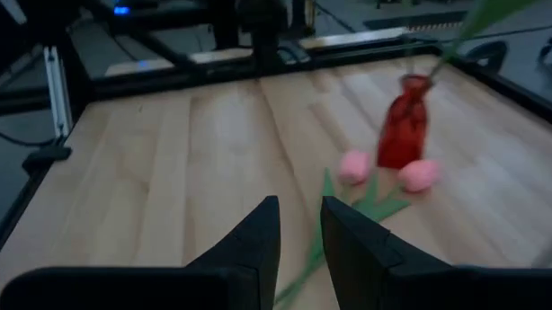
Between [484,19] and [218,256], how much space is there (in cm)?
28.2

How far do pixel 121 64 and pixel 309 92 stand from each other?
44.0cm

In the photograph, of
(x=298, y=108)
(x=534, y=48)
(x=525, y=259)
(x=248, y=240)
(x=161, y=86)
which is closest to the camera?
(x=248, y=240)

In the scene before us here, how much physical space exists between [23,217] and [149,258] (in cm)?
17.9

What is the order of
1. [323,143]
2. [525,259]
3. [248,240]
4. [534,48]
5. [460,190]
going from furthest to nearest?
[534,48], [323,143], [460,190], [525,259], [248,240]

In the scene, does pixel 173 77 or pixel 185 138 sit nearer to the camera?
pixel 185 138

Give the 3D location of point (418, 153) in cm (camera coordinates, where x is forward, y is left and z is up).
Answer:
(35.1, -17.1, 0.2)

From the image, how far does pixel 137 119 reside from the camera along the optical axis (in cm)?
48.7

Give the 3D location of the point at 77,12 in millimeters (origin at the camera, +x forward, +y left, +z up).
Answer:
(466, 319, 230)

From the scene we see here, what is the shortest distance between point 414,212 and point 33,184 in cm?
47.2

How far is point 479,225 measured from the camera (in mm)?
299

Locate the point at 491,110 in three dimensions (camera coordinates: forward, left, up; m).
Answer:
(0.451, -0.334, 0.068)

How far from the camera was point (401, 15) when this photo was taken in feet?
10.54

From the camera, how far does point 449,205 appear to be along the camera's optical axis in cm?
32.0

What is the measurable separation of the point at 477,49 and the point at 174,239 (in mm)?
598

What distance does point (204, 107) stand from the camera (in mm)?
503

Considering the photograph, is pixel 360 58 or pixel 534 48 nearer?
pixel 360 58

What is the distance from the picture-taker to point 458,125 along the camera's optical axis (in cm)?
42.8

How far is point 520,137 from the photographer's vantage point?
0.40 metres

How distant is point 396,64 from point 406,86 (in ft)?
1.00

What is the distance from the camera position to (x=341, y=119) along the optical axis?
0.45 metres

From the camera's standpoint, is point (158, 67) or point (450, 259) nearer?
point (450, 259)

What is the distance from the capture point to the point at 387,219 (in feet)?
1.02
